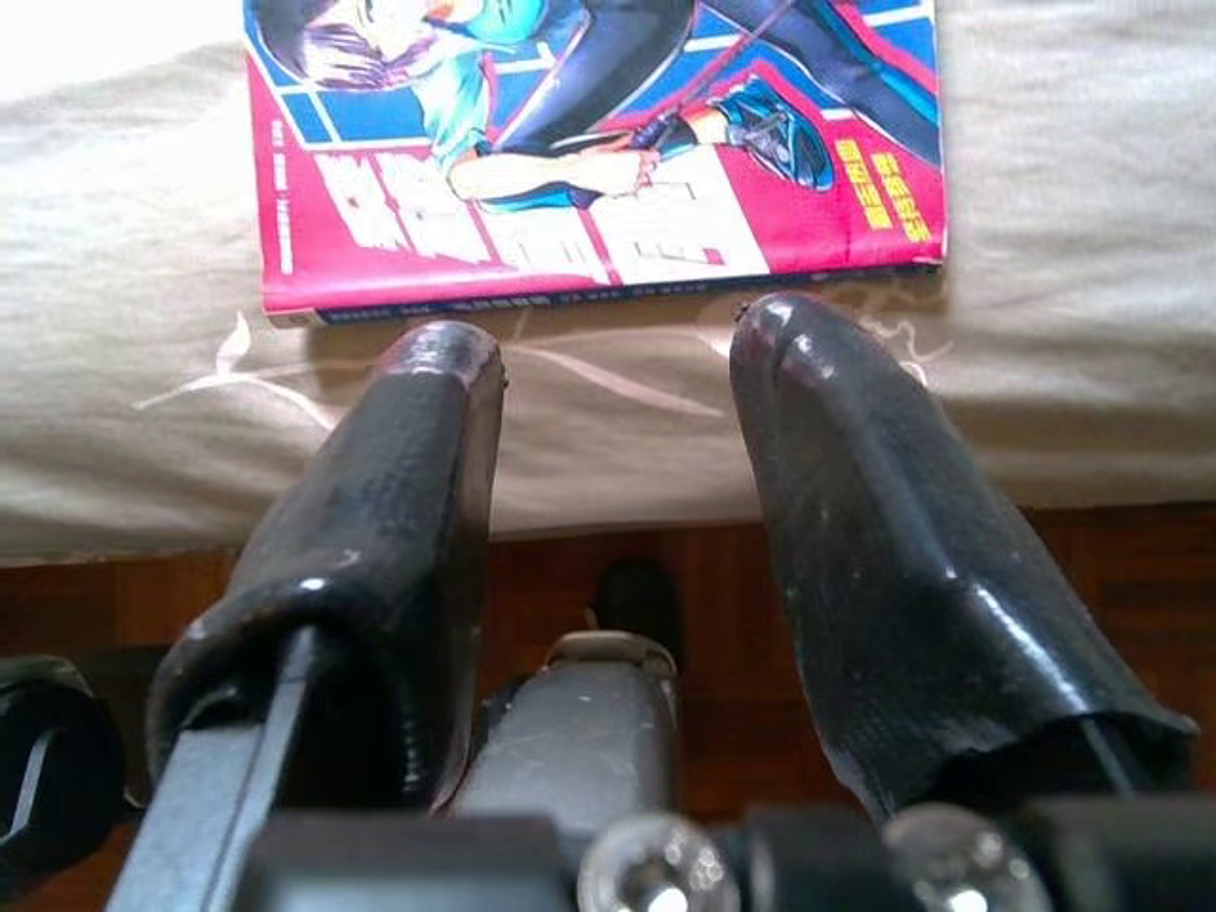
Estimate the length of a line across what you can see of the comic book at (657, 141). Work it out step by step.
Real span ≈ 21.8 cm
Endpoints: (256, 163), (937, 126)
Apparent span = sqrt((937 - 256)^2 + (163 - 126)^2) = 682 px
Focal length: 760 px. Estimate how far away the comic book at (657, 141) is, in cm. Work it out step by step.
Depth = focal length * real span / apparent span = 760 * 21.8 / 682 = 24.3 cm
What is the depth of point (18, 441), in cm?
27.3
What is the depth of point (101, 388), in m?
0.264
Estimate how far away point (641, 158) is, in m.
0.240
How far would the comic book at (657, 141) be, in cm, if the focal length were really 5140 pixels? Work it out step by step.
Depth = focal length * real span / apparent span = 5140 * 21.8 / 682 = 164.3 cm
